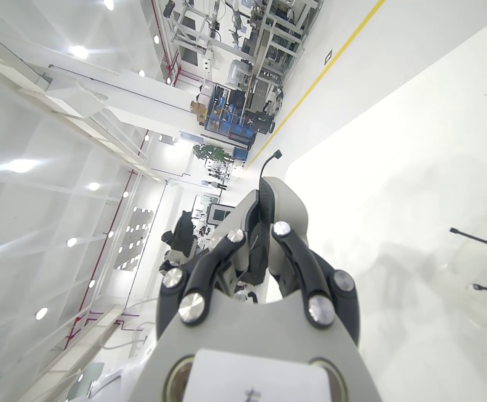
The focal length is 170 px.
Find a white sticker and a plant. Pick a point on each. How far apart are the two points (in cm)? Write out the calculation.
White sticker: pixel (220, 376), depth ~ 4.5 cm
Plant: pixel (212, 152), depth ~ 604.4 cm
Difference across the image ~ 209.0 cm
Depth difference = 604.4 - 4.5 = 599.9 cm
Distance = sqrt(difference across the image**2 + depth difference**2) = sqrt(209.0**2 + 599.9**2) = 635.3 cm
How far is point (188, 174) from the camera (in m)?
6.846
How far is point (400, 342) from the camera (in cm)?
19.0
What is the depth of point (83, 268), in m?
5.217
